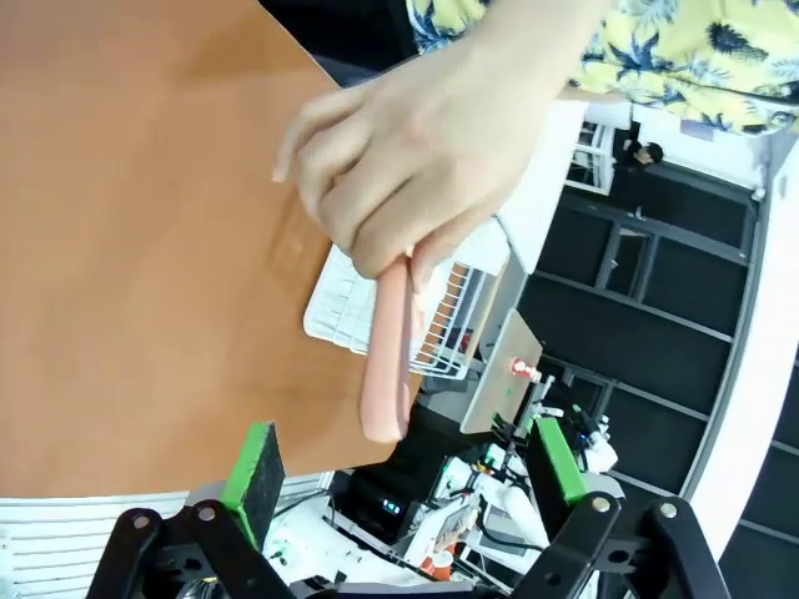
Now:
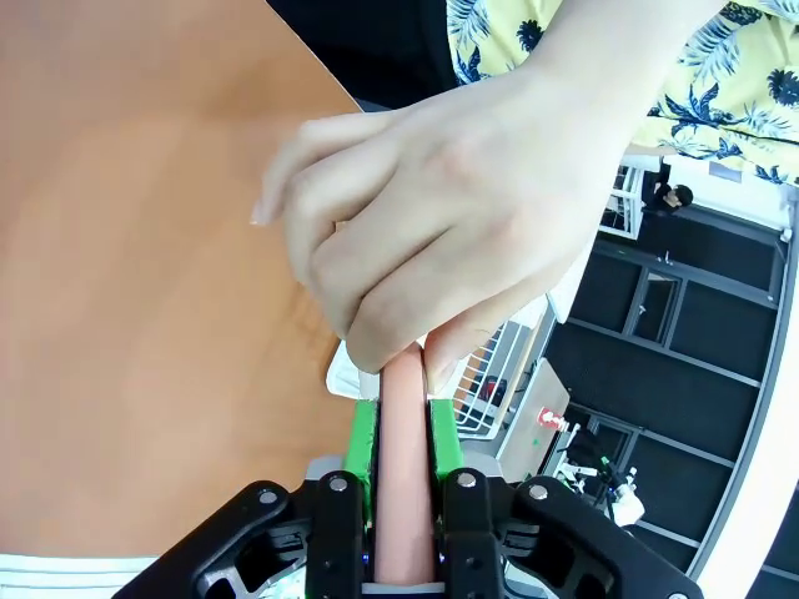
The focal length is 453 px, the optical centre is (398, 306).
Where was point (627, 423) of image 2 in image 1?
[601, 376]
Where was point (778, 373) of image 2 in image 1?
[750, 329]
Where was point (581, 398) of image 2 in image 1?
[554, 351]
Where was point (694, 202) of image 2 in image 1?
[665, 160]
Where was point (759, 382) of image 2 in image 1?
[732, 337]
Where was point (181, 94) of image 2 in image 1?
[171, 68]
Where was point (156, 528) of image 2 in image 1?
[154, 465]
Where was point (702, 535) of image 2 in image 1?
[679, 487]
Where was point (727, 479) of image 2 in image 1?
[702, 432]
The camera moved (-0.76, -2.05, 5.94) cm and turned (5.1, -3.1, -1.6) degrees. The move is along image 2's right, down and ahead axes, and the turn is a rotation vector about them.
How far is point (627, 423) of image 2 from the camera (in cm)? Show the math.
Match in image 1: (601, 376)
Lens distortion: too large to triangulate
Estimated depth ≈ 424.1 cm
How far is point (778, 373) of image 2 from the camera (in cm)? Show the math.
Match in image 1: (750, 329)
Lens distortion: too large to triangulate
Estimated depth ≈ 351.7 cm
